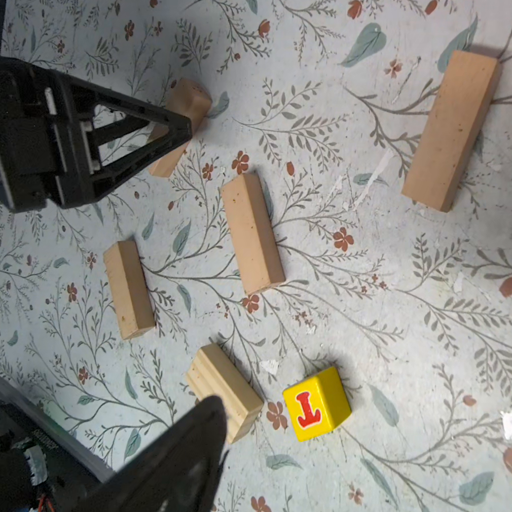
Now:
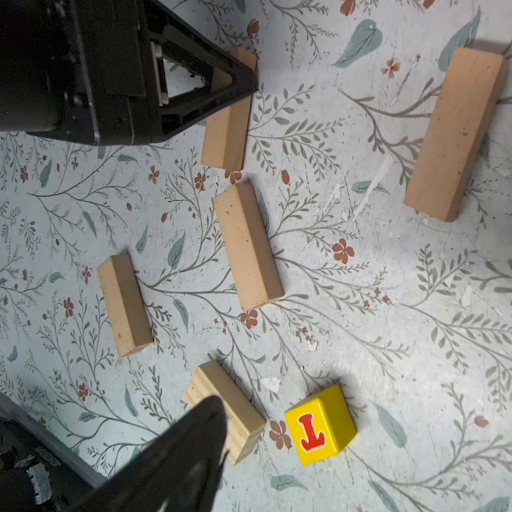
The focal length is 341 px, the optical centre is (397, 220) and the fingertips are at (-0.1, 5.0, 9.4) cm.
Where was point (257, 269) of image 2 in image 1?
[261, 256]
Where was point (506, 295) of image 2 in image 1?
[495, 281]
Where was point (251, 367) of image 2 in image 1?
[250, 350]
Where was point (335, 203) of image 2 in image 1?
[337, 193]
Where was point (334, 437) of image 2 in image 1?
[329, 414]
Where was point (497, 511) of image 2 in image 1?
[482, 486]
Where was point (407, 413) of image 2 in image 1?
[399, 393]
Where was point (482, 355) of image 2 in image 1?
[472, 338]
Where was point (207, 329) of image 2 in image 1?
[209, 313]
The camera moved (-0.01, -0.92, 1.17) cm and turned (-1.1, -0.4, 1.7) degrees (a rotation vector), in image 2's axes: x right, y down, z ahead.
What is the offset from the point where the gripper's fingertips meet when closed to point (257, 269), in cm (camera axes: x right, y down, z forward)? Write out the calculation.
Match in image 1: (261, 256)
Lens distortion: small
Without the rotation = (261, 256) rotated by (1.1, 0.4, -1.7) degrees = (265, 253)
Shift in y = 253 - 269 = -16 px
Pixels from centre = 253 - 220 = 33 px
Depth = (focal length * move down - pixels from centre * move ahead) / shift = (341 * (-0.92) - 33 * 1.17) / (-16) = (-313.72 - 38.61) / (-16) = -352.33 / (-16) = 22.0 cm
Right of the camera ≈ -9.0 cm
Down from the camera ≈ 3.0 cm
From the fingertips = (right, down, depth) - fingertips = (-9.0, 3.0, 22.0) - (-0.1, 5.0, 9.4) = (-8.9, -2.0, 12.6) cm
Would closing now pinch that exact spot? no
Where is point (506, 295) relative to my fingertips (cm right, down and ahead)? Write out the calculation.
Match in image 1: (495, 281)
Lens distortion: small
Without the rotation = (495, 281) rotated by (1.1, 0.4, -1.7) degrees = (499, 271)
Shift in y = 271 - 295 = -24 px
Pixels from centre = 271 - 220 = 51 px
Depth = (focal length * move down - pixels from centre * move ahead) / shift = (341 * (-0.92) - 51 * 1.17) / (-24) = (-313.72 - 59.67) / (-24) = -373.39 / (-24) = 15.6 cm
Right of the camera ≈ 5.0 cm
Down from the camera ≈ 3.2 cm
From the fingertips = (right, down, depth) - fingertips = (5.0, 3.2, 15.6) - (-0.1, 5.0, 9.4) = (5.1, -1.8, 6.2) cm
Would closing now pinch that exact spot? no
